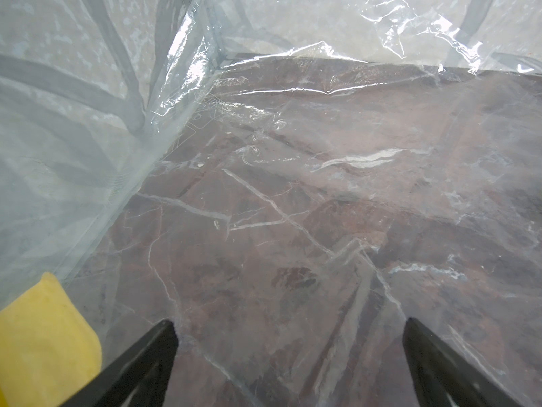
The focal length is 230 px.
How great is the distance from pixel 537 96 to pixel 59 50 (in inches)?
20.38

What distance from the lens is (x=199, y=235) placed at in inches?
8.12

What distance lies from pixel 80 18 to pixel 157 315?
0.280 meters

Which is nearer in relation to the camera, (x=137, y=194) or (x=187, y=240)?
(x=187, y=240)

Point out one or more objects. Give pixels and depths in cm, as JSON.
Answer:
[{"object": "vacuum bag", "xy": [318, 211], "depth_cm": 20.1}]

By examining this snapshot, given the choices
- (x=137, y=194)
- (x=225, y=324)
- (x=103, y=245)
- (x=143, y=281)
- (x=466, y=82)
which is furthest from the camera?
(x=466, y=82)

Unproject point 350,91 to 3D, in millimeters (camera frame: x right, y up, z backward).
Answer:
(105, 138, -291)

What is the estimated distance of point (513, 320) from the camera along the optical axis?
0.136 m

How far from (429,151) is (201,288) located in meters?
0.247

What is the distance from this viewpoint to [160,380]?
0.294 feet

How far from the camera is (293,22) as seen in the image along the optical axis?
34.8 centimetres

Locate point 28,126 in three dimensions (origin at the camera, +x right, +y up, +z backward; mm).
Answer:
(-217, 65, -224)

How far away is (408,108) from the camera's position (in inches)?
10.22

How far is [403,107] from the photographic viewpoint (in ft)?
0.855

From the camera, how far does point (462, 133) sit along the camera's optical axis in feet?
0.745

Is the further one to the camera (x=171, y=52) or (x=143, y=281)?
(x=171, y=52)

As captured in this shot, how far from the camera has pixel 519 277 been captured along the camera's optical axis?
149 mm

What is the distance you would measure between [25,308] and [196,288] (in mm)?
106
